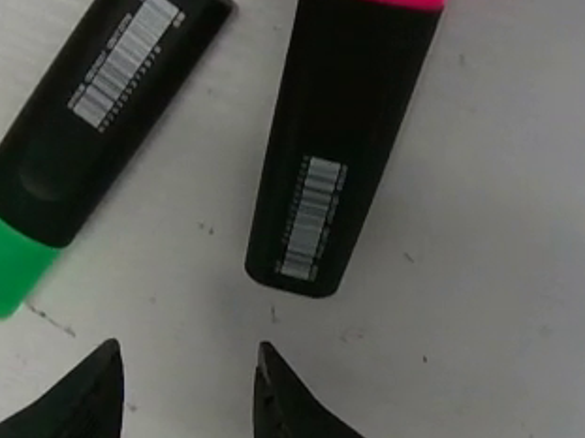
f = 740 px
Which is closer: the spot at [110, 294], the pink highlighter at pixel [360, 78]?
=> pink highlighter at pixel [360, 78]
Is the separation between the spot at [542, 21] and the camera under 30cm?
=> yep
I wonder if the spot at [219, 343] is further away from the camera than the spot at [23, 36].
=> yep
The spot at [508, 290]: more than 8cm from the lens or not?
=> yep
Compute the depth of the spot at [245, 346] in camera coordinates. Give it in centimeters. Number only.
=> 20.5
